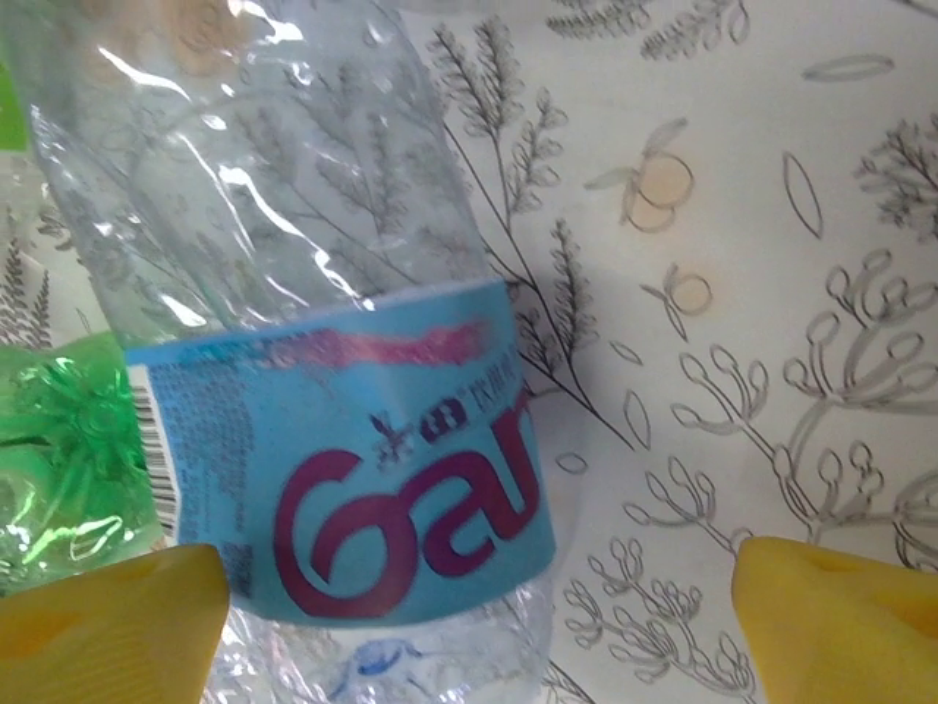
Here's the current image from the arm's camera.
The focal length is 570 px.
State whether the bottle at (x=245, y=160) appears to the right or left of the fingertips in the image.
left

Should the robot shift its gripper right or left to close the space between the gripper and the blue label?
left

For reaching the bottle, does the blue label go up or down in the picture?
up

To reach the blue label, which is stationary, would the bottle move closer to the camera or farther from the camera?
closer

